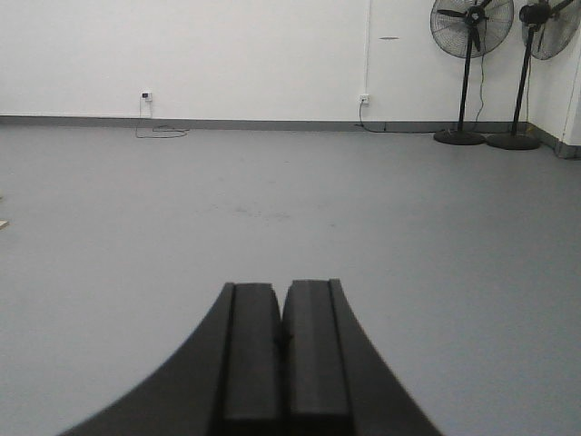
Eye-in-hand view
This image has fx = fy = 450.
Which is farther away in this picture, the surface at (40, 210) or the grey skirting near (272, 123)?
The grey skirting near (272, 123), it's more distant.
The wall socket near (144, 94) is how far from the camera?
Maybe 4.31 m.
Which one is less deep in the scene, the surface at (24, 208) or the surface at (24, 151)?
The closer one is the surface at (24, 208).
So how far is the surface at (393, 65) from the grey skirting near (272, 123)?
That's roughly 1.20 m.
